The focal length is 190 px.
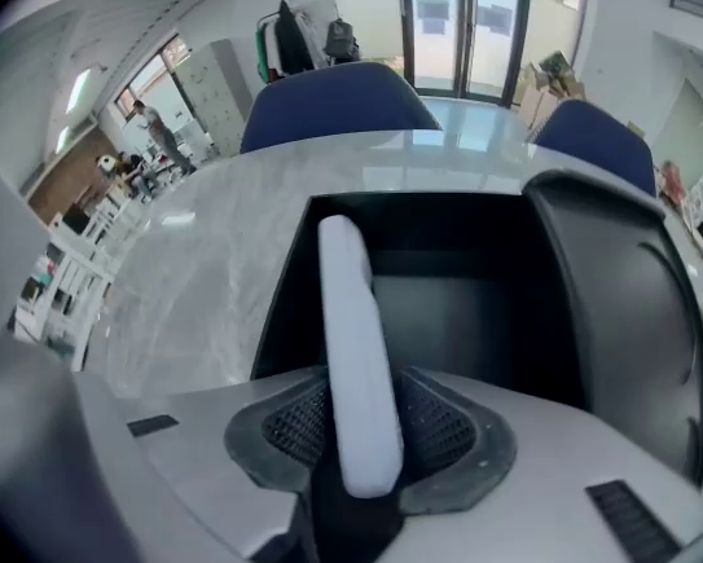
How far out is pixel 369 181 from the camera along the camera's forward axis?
0.190 meters

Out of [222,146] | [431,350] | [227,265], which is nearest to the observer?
[431,350]

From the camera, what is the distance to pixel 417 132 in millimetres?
233

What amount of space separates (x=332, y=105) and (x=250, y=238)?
0.910 feet

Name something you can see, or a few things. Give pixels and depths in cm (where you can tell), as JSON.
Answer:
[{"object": "open black box", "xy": [461, 295], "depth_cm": 11.2}, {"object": "white remote control", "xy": [356, 363]}]

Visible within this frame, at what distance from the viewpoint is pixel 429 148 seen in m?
0.208

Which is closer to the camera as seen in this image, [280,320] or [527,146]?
[280,320]

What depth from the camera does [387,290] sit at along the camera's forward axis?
12.5cm

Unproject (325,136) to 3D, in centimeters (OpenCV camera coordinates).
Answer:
(-4.6, -23.0, 26.9)

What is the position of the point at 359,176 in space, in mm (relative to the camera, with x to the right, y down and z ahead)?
(7, -115, 198)

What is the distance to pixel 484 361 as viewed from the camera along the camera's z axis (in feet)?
0.304

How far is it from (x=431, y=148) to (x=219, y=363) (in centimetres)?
31.6

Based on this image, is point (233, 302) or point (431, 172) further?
point (431, 172)

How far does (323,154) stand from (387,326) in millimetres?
242

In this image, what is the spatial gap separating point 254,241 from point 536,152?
39.6cm

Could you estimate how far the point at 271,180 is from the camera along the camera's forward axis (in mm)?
228

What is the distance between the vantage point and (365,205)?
10.5 cm

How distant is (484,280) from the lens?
111 mm
